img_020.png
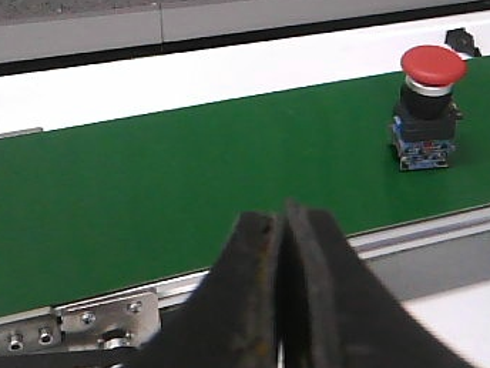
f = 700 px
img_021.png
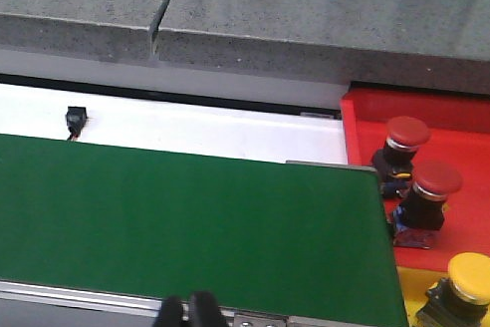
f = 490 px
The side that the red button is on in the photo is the right.
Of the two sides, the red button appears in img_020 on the right.
